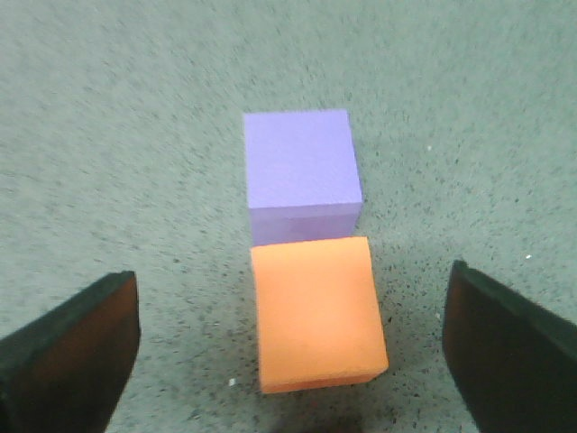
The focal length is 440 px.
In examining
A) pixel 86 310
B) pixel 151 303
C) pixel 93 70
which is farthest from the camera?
pixel 93 70

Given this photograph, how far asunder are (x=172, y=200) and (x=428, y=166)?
17.7 cm

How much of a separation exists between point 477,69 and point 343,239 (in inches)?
8.61

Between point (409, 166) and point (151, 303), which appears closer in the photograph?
point (151, 303)

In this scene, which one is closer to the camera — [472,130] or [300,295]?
[300,295]

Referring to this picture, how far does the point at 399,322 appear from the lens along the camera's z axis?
0.26 m

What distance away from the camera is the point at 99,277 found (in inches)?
10.55

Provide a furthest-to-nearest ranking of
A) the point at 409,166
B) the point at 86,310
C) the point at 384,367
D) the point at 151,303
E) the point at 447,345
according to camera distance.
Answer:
the point at 409,166, the point at 151,303, the point at 384,367, the point at 447,345, the point at 86,310

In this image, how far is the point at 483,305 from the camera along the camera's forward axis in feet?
0.28

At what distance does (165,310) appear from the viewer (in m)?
0.26

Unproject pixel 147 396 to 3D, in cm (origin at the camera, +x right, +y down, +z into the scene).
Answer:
(-7.5, 10.6, 23.7)

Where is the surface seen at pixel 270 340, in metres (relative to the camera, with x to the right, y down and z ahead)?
(-0.008, 0.064, 0.196)

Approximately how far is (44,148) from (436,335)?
0.934 feet

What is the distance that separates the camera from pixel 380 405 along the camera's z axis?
239 mm

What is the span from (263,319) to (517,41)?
32.0 cm

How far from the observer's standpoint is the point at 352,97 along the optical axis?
337 millimetres

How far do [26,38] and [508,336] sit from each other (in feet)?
1.33

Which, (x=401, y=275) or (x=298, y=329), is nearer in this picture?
(x=298, y=329)

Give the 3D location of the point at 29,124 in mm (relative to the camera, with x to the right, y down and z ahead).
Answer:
(-187, -52, 320)

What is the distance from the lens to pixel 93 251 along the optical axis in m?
0.28

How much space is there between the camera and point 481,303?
0.09 metres

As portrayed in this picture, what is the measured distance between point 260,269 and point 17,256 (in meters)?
0.17

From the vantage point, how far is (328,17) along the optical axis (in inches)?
14.86
